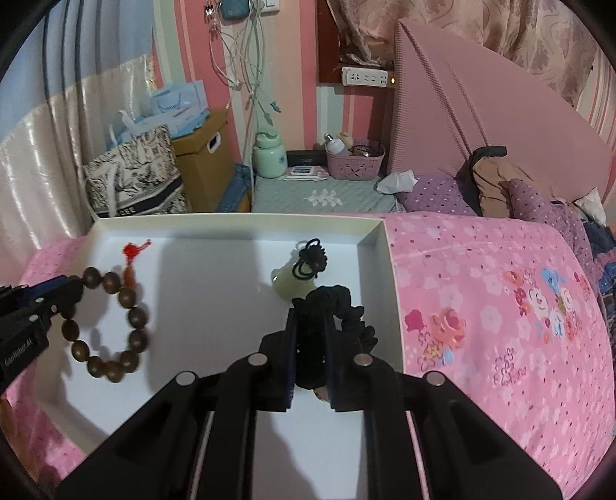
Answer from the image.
Operator: Work out how far the spot at pixel x=390, y=198 is from the camera's viewpoint.
(A) 195.3 inches
(B) 102.4 inches
(C) 53.7 inches
(D) 28.2 inches
Robot: D
Operator: Find the distance between the spot at pixel x=486, y=377 and the spot at pixel x=484, y=408.
(A) 3.1 inches
(B) 1.0 inches
(C) 2.1 inches
(D) 1.5 inches
Robot: B
Operator: Checking: how far is the spot at pixel x=384, y=280 from the spot at pixel x=333, y=281?
(A) 1.7 inches
(B) 3.6 inches
Robot: A
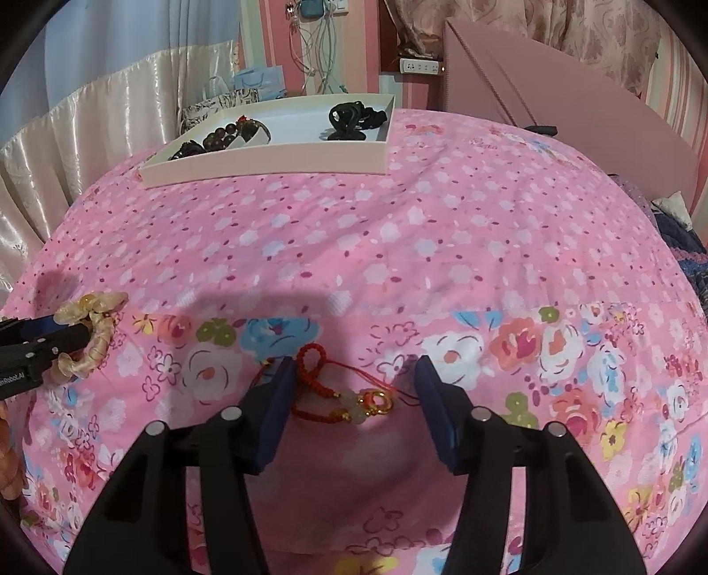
Operator: Work out how far the spot at pixel x=309, y=93 is from the camera's viewpoint.
(A) 23.3 inches
(B) 51.0 inches
(C) 15.7 inches
(D) 34.4 inches
Robot: D
Operator: Find the distance between the spot at pixel x=408, y=62 and the spot at pixel x=309, y=93.
(A) 9.6 inches
(B) 26.8 inches
(C) 16.1 inches
Robot: C
Operator: Checking: how far is the spot at pixel x=477, y=97 from the spot at pixel x=343, y=487?
(A) 221.7 inches
(B) 42.5 inches
(C) 127.8 inches
(D) 73.7 inches
Robot: B
